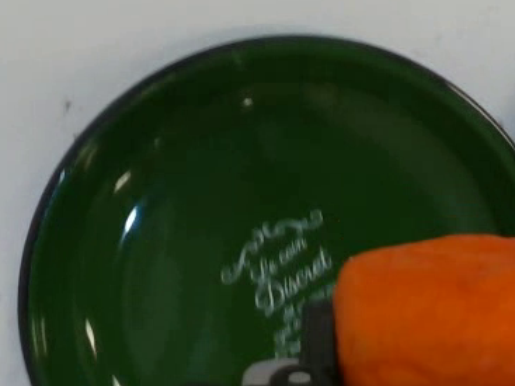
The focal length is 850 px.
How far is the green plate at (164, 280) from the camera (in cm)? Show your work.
Physical size ≈ 21.2 cm
Edge pixels: (18, 325), (472, 103)
Apparent size = √((472 - 18)² + (325 - 103)²) = 505 px
Distance = focal length · physical size / apparent size = 850 · 21.2 / 505 = 35.7 cm
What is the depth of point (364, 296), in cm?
15.5
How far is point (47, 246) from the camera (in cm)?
36.1
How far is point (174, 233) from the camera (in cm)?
38.3
